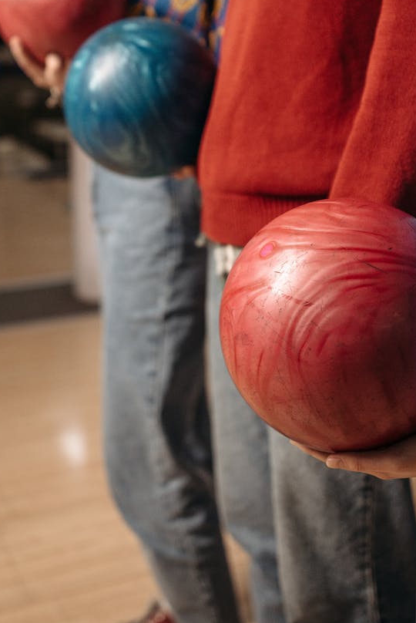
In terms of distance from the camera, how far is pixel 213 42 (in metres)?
1.32

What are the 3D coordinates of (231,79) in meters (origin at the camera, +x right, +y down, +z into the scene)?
(0.03, -0.28, 1.05)

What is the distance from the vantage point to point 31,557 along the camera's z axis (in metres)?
2.05

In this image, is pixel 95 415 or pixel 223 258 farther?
pixel 95 415

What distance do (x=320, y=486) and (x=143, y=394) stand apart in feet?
1.76

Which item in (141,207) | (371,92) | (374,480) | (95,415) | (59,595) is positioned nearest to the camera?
(371,92)

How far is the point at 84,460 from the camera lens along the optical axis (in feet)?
8.14

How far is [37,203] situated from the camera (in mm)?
6243

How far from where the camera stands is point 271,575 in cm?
133

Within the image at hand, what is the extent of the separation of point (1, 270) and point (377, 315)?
3.85m

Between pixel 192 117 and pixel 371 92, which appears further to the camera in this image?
pixel 192 117

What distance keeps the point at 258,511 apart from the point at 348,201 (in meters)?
0.68

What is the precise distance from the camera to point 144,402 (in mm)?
1567

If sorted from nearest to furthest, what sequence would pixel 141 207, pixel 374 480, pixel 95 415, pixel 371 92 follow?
pixel 371 92 → pixel 374 480 → pixel 141 207 → pixel 95 415

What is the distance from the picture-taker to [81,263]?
3.78m

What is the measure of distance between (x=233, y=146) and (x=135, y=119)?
6.6 inches

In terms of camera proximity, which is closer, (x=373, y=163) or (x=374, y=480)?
(x=373, y=163)

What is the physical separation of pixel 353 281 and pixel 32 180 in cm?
678

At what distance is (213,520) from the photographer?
164 centimetres

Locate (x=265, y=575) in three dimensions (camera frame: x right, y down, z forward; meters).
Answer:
(0.09, 0.39, 1.34)

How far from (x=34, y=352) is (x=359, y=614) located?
2301 mm

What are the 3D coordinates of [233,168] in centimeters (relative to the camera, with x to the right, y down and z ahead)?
(3, -17, 103)

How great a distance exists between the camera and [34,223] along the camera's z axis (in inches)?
218
